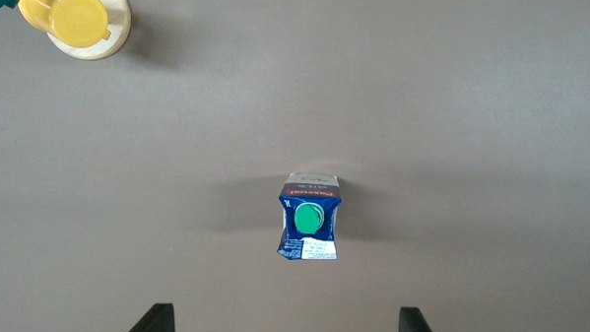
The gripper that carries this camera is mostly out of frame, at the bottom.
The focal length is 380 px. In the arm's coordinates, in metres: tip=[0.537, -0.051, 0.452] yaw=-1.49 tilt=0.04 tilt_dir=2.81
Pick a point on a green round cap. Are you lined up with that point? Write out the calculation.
Green round cap: pixel (309, 214)
Where the gripper would land: (305, 212)
Gap right in the image ≈ 0.005 m
Gap up in the image ≈ -0.002 m
Image right, in the arm's axes = (cos(yaw), sin(yaw)) = (cos(-1.49), sin(-1.49)) = (0.081, -0.997)
Image up, in the arm's axes = (-sin(yaw), cos(yaw)) = (0.997, 0.081)
Move = gap right · image right + gap up · image up = 0.005 · (0.081, -0.997) + (-0.002) · (0.997, 0.081) = (-0.002, -0.005) m
Goal = tip + move = (0.537, -0.051) + (-0.002, -0.005) = (0.535, -0.056) m
Distance to move = √((-0.002)² + (-0.005)²) = 0.005 m
Lined up (within 0.02 m)? 0.005 < 0.02, so yes
